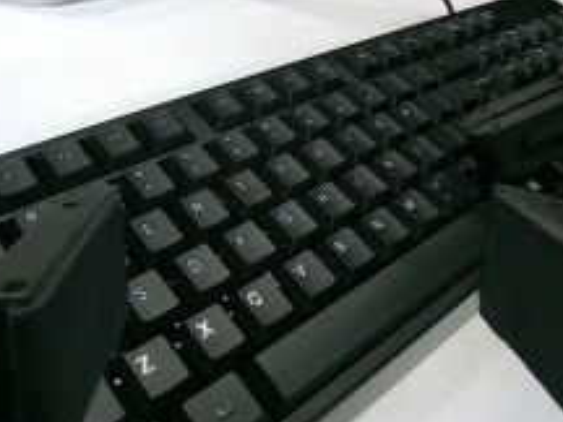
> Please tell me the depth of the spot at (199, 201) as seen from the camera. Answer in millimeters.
Its depth is about 190 millimeters.
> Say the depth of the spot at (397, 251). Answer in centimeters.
Roughly 20.2 centimeters from the viewpoint.
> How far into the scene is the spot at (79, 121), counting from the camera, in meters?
Roughly 0.233 meters from the viewpoint.
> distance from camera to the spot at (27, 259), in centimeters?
Looks like 7.4 centimeters.
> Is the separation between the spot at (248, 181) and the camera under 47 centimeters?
Yes
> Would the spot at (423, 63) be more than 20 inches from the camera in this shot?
No
